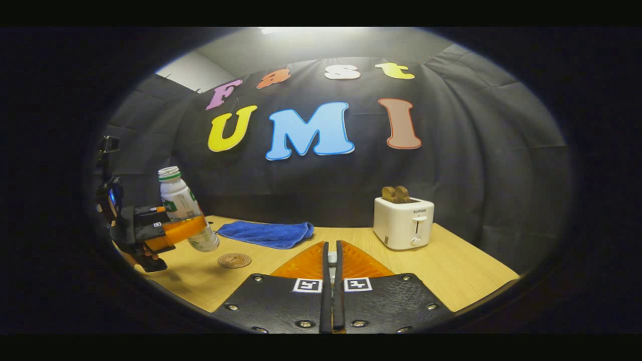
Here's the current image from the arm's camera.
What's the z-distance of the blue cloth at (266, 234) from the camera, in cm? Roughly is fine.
roughly 48 centimetres
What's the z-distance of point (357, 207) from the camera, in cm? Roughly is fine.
roughly 59 centimetres
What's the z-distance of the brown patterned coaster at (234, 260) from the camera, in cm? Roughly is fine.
roughly 31 centimetres
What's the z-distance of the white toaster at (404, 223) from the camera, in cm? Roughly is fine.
roughly 33 centimetres
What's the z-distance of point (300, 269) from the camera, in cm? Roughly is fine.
roughly 9 centimetres
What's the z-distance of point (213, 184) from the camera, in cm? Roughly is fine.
roughly 69 centimetres
